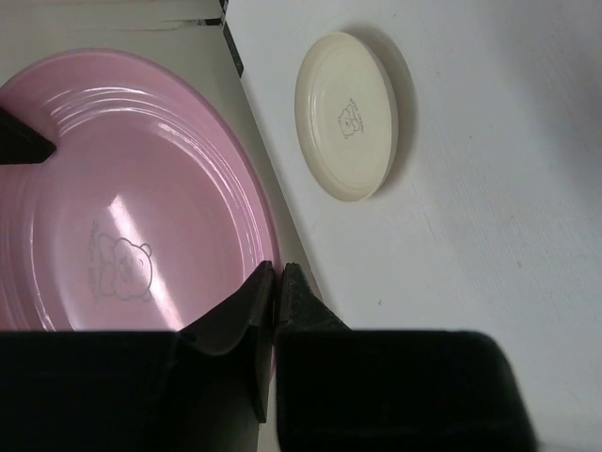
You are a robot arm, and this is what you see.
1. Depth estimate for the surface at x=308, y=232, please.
642 millimeters
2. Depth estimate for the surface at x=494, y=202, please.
314 millimeters
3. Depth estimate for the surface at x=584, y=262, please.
264 millimeters
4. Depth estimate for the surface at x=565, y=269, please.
276 millimeters
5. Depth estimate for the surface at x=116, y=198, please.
193 millimeters
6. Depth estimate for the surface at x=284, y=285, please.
114 millimeters
